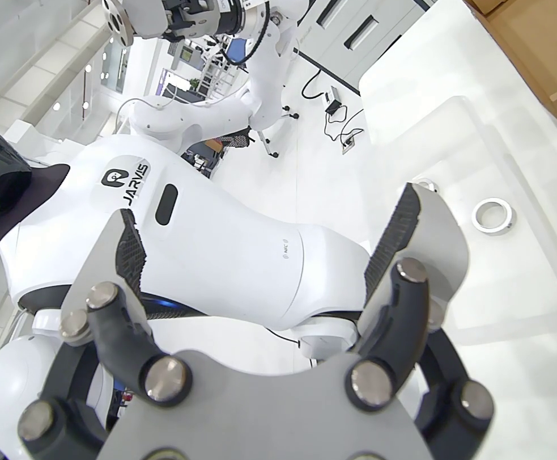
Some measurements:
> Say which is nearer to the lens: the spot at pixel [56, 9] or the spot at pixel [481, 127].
the spot at pixel [481, 127]
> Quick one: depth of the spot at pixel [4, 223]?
0.37 meters
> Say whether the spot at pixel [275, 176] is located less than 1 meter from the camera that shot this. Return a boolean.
false
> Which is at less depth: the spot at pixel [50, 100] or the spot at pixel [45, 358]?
the spot at pixel [45, 358]
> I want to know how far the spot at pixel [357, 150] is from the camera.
1.69 meters
